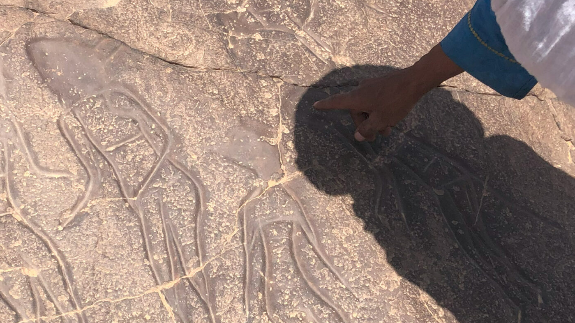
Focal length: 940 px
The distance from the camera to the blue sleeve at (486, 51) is 4.7 feet.
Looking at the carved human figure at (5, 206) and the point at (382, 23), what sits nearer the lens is the carved human figure at (5, 206).
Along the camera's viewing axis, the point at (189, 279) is 5.0 feet out.
